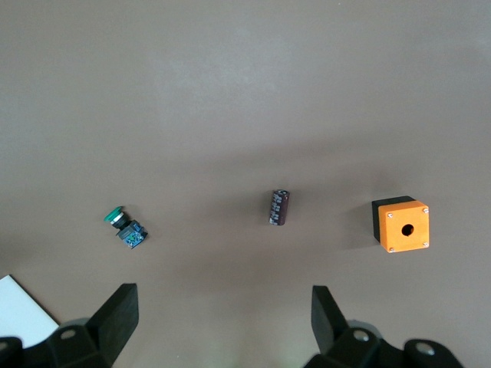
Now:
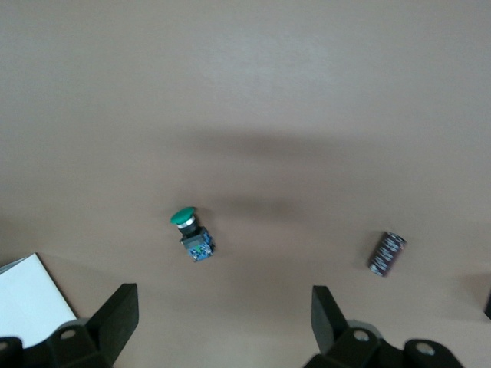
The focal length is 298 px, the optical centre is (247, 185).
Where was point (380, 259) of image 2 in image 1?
[273, 212]
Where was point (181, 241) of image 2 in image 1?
[117, 234]
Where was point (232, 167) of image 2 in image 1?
[141, 167]
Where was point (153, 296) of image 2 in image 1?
[112, 287]
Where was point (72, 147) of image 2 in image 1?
[17, 181]
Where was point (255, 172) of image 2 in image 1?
[160, 167]
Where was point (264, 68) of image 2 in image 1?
[142, 87]
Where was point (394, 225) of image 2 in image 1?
[279, 182]
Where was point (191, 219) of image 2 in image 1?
[120, 215]
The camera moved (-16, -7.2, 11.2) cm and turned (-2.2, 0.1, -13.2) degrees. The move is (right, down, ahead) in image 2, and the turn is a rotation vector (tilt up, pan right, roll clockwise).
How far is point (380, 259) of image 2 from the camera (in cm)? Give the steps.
Same point in image 1: (273, 212)
Lens distortion: small
With the camera's turn undone = (273, 212) rotated by (2.2, -0.1, 13.2) degrees = (267, 206)
Parallax in x = 267 − 380 = -113 px
Pixels from centre = 267 − 247 = 20 px
Depth = (focal length × move right − pixels from centre × move ahead) ÷ parallax = (298 × (-16) − 20 × 11.2) ÷ (-113) = (-4768 − 224) ÷ (-113) = -4992 ÷ (-113) = 44.2 cm
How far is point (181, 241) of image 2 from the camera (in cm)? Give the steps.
Same point in image 1: (117, 234)
Lens distortion: small
With the camera's turn undone = (117, 234) rotated by (2.2, -0.1, 13.2) degrees = (110, 192)
Parallax in x = 110 − 181 = -71 px
Pixels from centre = 110 − 247 = -137 px
Depth = (focal length × move right − pixels from centre × move ahead) ÷ parallax = (298 × (-16) − (-137) × 11.2) ÷ (-71) = (-4768 − (-1534.4)) ÷ (-71) = -3233.6 ÷ (-71) = 45.5 cm
